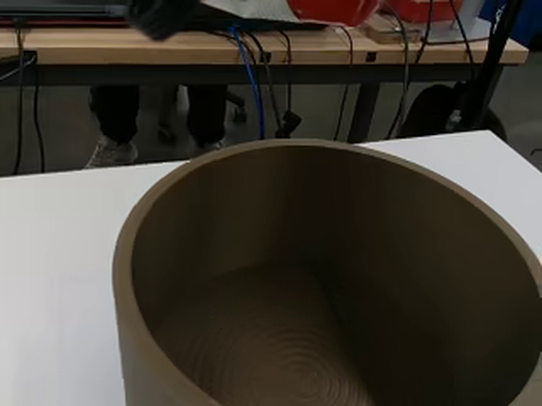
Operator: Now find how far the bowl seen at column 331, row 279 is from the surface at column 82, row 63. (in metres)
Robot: 0.754
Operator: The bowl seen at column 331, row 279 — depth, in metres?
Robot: 0.307
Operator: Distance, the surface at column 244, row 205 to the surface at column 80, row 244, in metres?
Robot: 0.185
